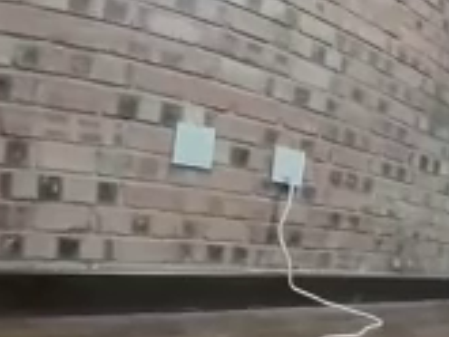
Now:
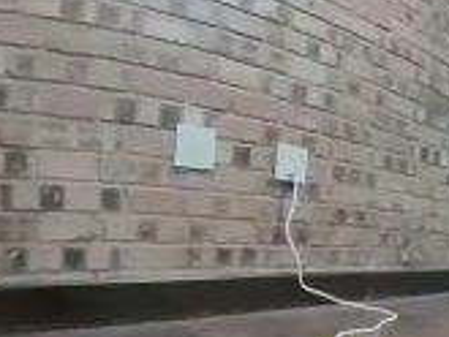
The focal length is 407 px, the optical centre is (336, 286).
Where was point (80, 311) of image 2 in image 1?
[70, 300]
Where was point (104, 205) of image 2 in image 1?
[101, 197]
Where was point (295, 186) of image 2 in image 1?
[290, 188]
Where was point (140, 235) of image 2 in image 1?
[134, 228]
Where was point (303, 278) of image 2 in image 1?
[292, 279]
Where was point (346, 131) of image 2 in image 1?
[347, 137]
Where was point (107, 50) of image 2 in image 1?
[112, 45]
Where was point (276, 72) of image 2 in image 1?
[279, 74]
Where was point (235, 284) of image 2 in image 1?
[224, 281]
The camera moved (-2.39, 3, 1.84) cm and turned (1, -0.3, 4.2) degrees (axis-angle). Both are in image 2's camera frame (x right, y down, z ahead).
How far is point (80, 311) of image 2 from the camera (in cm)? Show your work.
Same point in image 1: (70, 300)
Lens distortion: too large to triangulate
Estimated depth: about 73.5 cm
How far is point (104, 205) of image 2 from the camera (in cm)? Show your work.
Same point in image 1: (101, 197)
Lens distortion: too large to triangulate
Estimated depth: about 73.6 cm
